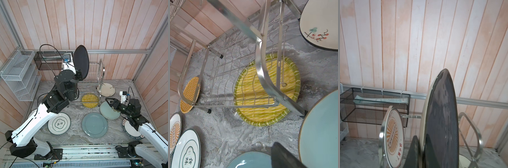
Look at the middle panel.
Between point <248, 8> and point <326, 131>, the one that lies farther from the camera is point <248, 8>.
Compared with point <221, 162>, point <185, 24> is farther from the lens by 26 centimeters.
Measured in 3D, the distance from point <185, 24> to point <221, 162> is 63 centimeters.
